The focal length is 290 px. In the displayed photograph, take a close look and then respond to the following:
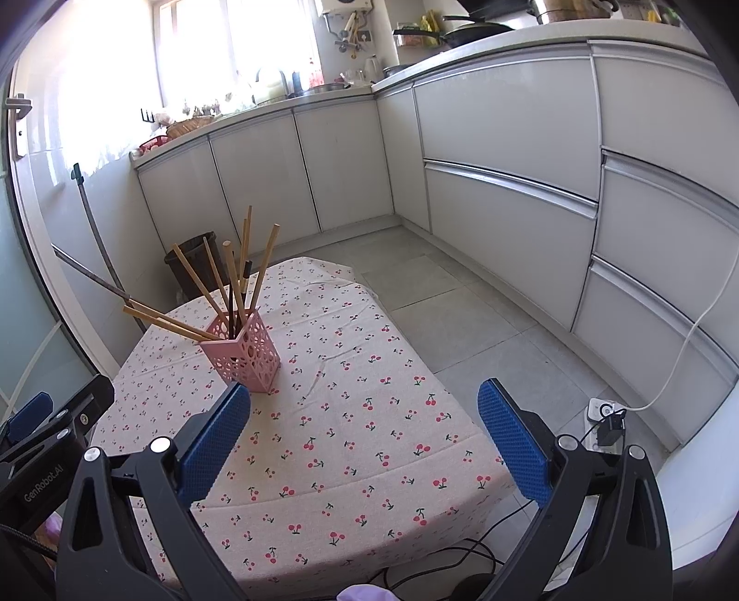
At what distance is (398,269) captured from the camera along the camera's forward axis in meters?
1.14

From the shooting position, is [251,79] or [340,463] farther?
[251,79]

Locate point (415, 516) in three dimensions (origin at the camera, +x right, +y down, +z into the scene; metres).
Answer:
(0.049, 0.199, 0.212)

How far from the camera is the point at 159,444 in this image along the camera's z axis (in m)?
0.06

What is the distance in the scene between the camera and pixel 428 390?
335 millimetres

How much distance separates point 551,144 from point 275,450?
0.73 meters

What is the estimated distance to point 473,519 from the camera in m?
0.26

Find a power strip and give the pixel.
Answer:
[605, 412]

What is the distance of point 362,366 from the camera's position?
39.0 cm

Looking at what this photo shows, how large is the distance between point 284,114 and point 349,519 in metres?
1.40

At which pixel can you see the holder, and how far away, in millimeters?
[245,352], 336 millimeters

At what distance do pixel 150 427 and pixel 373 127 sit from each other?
1424mm

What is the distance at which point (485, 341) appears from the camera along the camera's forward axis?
0.73 metres

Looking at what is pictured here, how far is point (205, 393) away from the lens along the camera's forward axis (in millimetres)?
390

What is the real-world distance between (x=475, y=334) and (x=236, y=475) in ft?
2.27

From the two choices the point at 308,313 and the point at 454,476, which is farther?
the point at 308,313

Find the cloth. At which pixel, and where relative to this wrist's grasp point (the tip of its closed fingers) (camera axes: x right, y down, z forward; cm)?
(347, 439), offset (-2.1, 11.6, 17.0)

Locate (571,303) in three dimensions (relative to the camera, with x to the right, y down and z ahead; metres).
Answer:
(0.490, -0.005, 0.545)

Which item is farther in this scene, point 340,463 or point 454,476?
point 340,463

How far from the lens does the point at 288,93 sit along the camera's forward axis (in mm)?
1286
